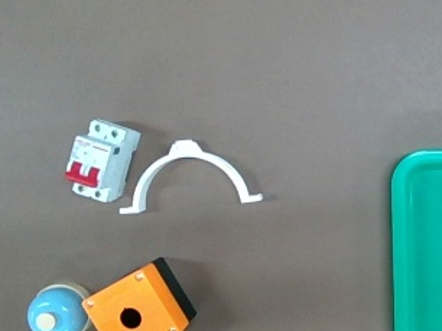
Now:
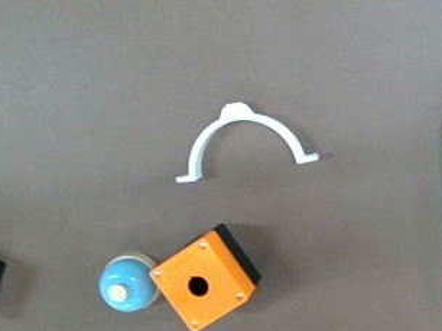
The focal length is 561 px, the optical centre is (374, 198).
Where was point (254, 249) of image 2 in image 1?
[192, 285]
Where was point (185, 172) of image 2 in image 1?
[129, 204]
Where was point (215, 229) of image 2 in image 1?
[154, 262]
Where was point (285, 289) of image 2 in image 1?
[219, 327]
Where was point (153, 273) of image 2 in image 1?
[86, 303]
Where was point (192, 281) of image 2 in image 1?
[125, 312]
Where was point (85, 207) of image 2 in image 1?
[22, 232]
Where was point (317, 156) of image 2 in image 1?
[261, 197]
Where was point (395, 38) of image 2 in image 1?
[343, 91]
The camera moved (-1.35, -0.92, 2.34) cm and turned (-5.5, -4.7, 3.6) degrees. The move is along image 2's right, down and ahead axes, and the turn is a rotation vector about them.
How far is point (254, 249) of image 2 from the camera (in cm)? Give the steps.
In image 1: (192, 285)
Lens distortion: small
Corrected for the turn = (192, 285) rotated by (5.5, 4.7, -3.6) degrees = (247, 239)
Shift in y = 239 - 249 = -10 px
Pixels from centre = 239 - 198 = 41 px
Depth = (focal length * move down - pixels from centre * move ahead) / shift = (561 * (-0.92) - 41 * 2.34) / (-10) = (-516.12 - 95.94) / (-10) = -612.06 / (-10) = 61.2 cm
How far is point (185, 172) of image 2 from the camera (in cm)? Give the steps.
In image 1: (129, 204)
Lens distortion: small
Corrected for the turn = (129, 204) rotated by (5.5, 4.7, -3.6) degrees = (181, 164)
Shift in y = 164 - 172 = -8 px, too small to triangulate
Depth ≈ 60.5 cm
